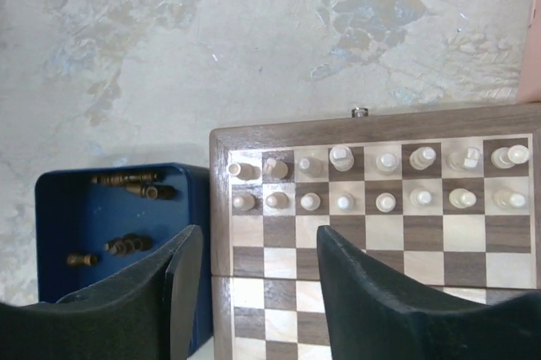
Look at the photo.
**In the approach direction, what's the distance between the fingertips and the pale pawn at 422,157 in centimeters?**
11.3 cm.

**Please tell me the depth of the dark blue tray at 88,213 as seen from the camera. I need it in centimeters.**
41.1 cm.

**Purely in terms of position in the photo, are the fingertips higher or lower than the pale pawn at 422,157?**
Lower.

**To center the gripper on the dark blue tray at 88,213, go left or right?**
Left.

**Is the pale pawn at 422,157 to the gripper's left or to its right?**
Right.

